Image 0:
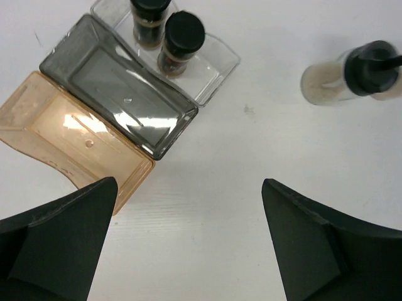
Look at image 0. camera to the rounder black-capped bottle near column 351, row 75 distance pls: 11.4 inches
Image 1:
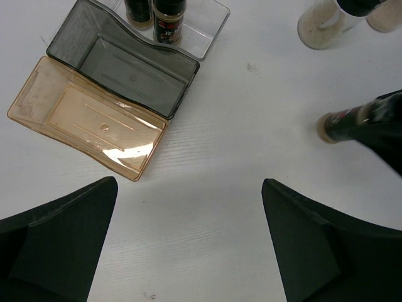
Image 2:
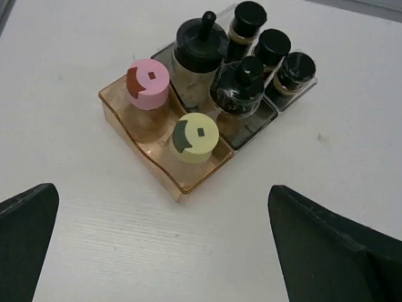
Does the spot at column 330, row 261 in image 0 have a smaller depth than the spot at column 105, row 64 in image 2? yes
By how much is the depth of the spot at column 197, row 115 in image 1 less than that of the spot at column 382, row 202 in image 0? 3.0 inches
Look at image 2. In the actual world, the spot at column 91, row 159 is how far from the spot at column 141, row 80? 5.3 inches
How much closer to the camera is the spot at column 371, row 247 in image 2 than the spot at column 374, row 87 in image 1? 12.1 inches
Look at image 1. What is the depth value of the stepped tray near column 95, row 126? 13.2 inches
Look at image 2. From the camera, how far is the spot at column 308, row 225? 4.2 inches
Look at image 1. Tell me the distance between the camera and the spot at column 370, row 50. 15.5 inches
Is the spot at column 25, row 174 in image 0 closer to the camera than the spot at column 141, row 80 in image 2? yes
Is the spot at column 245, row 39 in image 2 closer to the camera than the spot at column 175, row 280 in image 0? no
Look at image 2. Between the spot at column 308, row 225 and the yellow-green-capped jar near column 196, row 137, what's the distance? 10.0 inches
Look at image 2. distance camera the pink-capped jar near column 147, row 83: 14.8 inches
